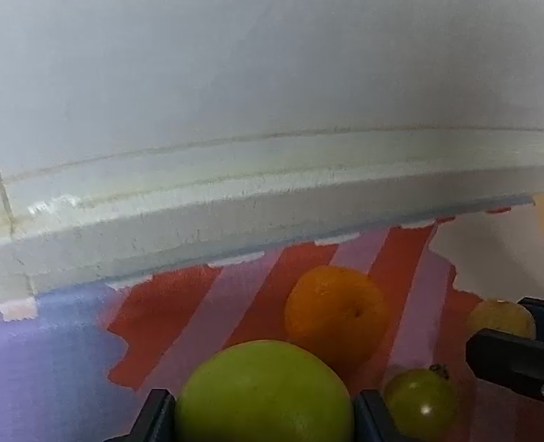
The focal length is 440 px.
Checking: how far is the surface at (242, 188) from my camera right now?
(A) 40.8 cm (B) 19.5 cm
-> B
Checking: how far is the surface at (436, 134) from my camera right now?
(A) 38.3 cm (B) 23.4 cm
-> B
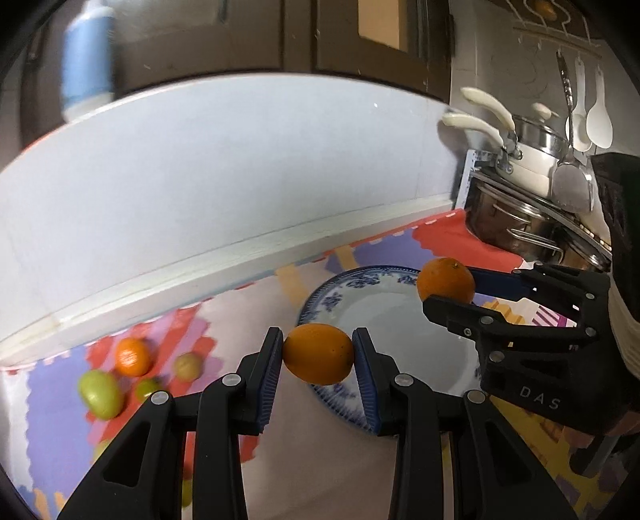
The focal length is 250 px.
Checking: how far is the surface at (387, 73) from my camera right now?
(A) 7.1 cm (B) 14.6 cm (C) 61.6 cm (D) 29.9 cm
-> D
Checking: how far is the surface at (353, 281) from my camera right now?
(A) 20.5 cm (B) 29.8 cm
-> B
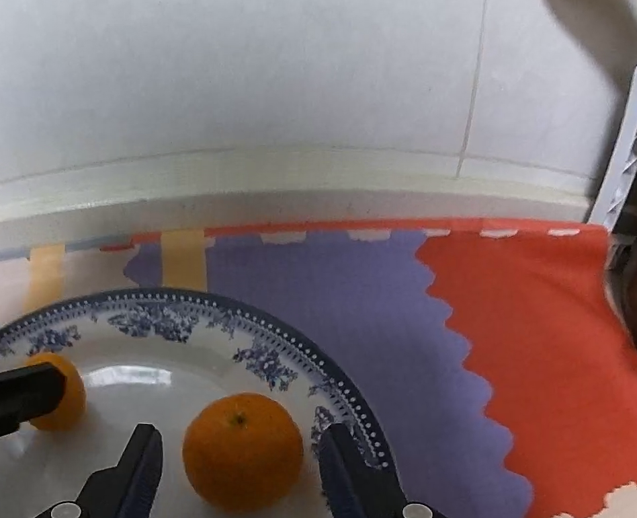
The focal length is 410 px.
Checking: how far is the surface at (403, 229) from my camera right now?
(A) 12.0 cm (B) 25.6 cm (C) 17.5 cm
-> B
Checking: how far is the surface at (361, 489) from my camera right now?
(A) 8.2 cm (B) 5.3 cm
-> A
